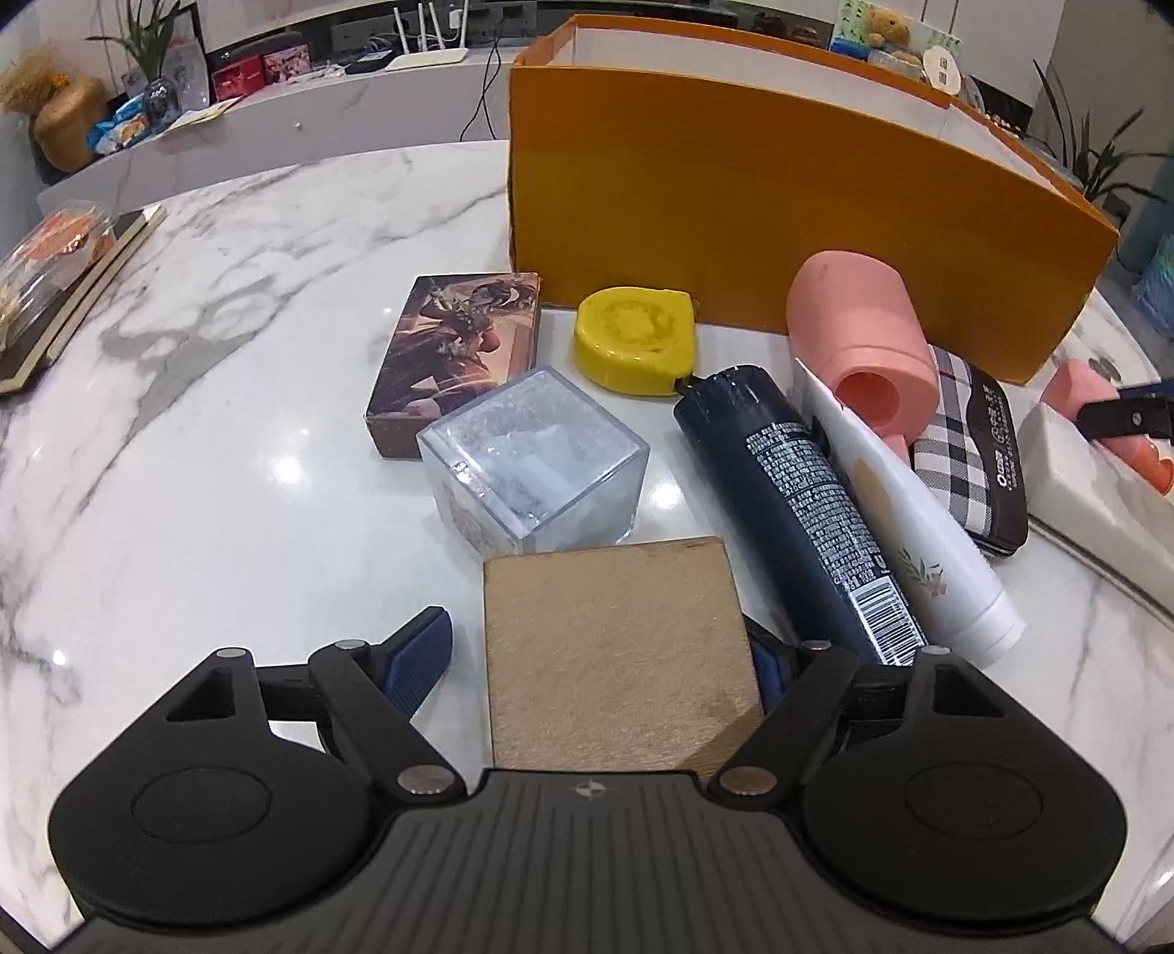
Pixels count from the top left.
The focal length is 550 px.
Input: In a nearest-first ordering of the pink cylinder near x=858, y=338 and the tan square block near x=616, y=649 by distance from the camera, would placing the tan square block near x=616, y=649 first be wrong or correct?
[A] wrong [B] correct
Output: B
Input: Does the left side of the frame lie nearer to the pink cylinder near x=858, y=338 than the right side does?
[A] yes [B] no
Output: B
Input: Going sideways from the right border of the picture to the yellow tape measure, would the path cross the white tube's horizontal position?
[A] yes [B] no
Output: A
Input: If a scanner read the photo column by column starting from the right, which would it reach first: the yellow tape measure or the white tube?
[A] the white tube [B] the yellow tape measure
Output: A
